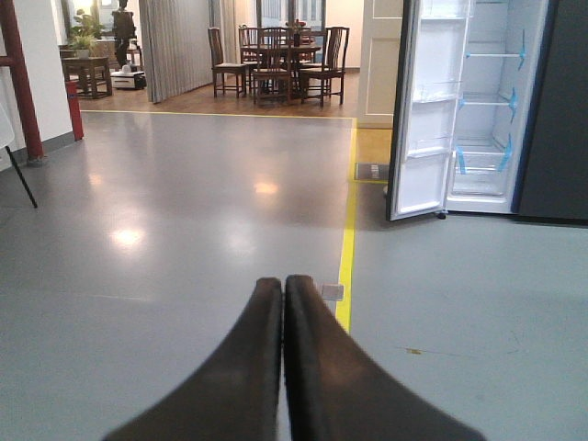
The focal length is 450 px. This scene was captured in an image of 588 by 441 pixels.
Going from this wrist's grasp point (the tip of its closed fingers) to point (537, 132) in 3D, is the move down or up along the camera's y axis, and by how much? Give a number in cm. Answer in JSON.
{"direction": "up", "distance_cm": 36.8}

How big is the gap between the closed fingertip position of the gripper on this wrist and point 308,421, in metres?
0.05

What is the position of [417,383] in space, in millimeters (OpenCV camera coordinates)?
(394, 535, 1338)

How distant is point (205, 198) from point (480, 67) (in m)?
1.82

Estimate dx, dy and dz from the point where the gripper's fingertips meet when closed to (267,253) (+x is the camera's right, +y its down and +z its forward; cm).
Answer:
(-7.3, 21.4, 200.1)

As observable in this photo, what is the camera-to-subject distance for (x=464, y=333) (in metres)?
1.56

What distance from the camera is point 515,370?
1.38m

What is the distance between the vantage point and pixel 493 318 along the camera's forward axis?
1630mm

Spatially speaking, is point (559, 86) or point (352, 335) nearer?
point (352, 335)

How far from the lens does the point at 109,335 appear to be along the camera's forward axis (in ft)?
5.14

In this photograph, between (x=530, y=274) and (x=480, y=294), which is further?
(x=530, y=274)

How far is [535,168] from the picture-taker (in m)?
2.31

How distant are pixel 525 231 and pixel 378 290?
1.01 meters

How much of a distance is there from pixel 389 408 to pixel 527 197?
103.19 inches

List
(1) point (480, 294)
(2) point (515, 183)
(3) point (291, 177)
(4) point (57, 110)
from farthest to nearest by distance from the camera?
(4) point (57, 110) > (3) point (291, 177) > (2) point (515, 183) > (1) point (480, 294)

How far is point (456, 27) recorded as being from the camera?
2108 mm

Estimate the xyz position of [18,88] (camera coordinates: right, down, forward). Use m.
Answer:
(-1.904, -0.812, 3.289)

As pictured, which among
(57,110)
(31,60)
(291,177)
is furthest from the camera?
(57,110)

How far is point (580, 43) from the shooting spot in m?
2.09

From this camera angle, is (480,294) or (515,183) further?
(515,183)

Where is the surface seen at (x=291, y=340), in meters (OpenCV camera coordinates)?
(0.002, 0.031, 0.102)

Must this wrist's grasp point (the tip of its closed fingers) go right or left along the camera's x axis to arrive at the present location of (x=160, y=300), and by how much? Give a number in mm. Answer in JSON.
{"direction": "left", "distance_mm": 476}

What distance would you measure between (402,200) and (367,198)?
0.48m

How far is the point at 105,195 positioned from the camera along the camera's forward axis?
9.467 feet

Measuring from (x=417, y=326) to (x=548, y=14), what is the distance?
5.210ft

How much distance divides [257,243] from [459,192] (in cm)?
118.8

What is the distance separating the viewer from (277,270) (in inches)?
77.55
